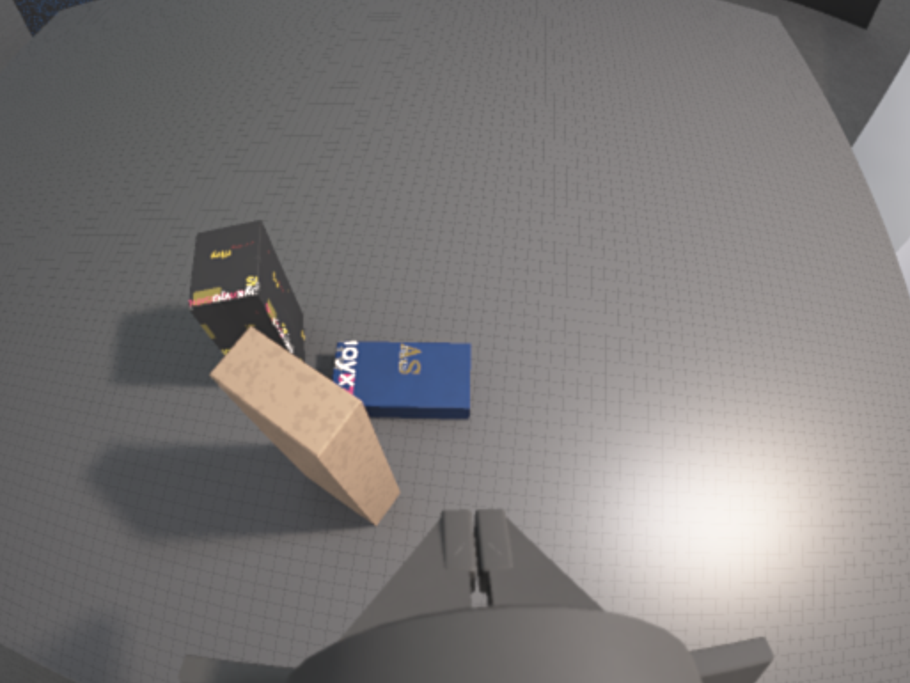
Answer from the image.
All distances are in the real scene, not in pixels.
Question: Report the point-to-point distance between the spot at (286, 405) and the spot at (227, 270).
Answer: 0.13 m.

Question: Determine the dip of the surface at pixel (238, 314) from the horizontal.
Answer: 90 deg.

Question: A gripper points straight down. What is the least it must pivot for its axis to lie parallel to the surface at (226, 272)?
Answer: 90 deg.

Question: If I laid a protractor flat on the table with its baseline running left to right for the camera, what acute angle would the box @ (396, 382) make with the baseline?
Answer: 1 deg.

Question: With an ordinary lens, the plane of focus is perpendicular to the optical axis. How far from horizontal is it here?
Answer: 28 deg.

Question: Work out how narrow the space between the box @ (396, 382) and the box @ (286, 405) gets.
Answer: 0.02 m.

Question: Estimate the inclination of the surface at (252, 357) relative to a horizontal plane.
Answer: 0 deg.

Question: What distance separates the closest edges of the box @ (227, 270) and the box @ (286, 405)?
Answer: 0.05 m.

